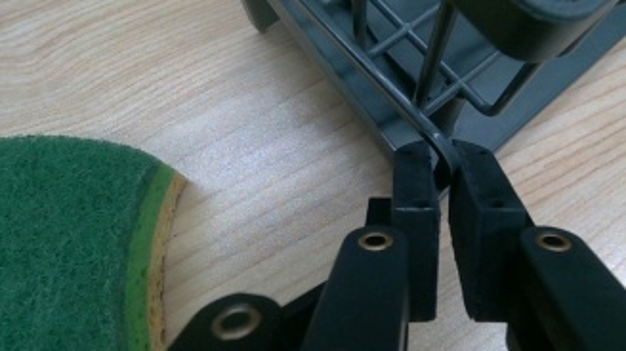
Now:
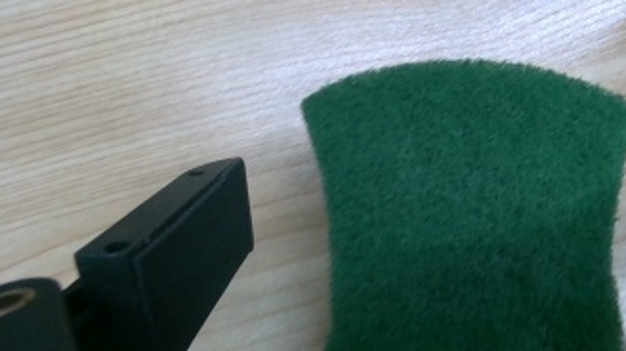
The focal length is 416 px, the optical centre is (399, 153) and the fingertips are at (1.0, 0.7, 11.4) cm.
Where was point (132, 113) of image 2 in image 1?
out of view
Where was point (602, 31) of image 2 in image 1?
[189, 94]
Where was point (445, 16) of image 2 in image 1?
[44, 104]
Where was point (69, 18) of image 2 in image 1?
out of view
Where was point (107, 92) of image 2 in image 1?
out of view
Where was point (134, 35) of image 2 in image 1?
out of view
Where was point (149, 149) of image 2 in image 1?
out of view
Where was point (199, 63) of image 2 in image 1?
out of view
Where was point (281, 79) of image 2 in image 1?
out of view
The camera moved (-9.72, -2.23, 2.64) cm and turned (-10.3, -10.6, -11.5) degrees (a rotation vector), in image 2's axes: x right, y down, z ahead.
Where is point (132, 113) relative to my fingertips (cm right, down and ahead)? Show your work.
In image 1: out of view, so can't triangulate
Depth ≈ 12.2 cm
Right of the camera = (x - centre x) · depth / focal length = (132 - 399) · 12.2 / 416 = -7.8 cm
Down from the camera = (y - centre y) · depth / focal length = (113 - 153) · 12.2 / 416 = -1.2 cm
From the fingertips = (right, down, depth) - fingertips = (-7.8, -1.2, 12.2) - (1.0, 0.7, 11.4) = (-8.8, -1.9, 0.8) cm
Between the fingers? no
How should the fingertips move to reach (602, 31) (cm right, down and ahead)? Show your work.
In image 1: (189, 94)
Lens distortion: small
Without the rotation = (189, 94) rotated by (10.3, 10.6, 11.5) degrees = (293, -11)
Shift in x = 293 - 602 = -309 px
Pixels from centre = 293 - 399 = -106 px
Depth = (focal length · move right - pixels from centre · move ahead) / shift = (416 · (-9.72) - (-106) · 2.64) / (-309) = (-4043.52 - (-279.84)) / (-309) = -3763.68 / (-309) = 12.2 cm
Right of the camera = (x - centre x) · depth / focal length = (602 - 399) · 12.2 / 416 = 6.0 cm
Down from the camera = (y - centre y) · depth / focal length = (31 - 153) · 12.2 / 416 = -3.6 cm
From the fingertips = (right, down, depth) - fingertips = (6.0, -3.6, 12.2) - (1.0, 0.7, 11.4) = (5.0, -4.3, 0.8) cm
Between the fingers? no
